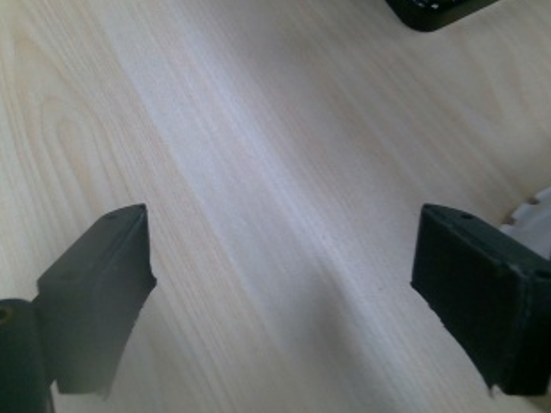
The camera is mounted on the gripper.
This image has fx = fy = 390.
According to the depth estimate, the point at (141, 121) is 6.5 inches from the camera.
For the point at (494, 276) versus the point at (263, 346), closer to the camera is the point at (494, 276).
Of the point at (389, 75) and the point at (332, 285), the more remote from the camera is the point at (389, 75).
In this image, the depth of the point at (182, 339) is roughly 5.6 inches.
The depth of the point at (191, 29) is 7.0 inches.
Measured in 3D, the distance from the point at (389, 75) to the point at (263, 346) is 5.0 inches.
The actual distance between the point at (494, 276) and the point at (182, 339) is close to 4.2 inches.
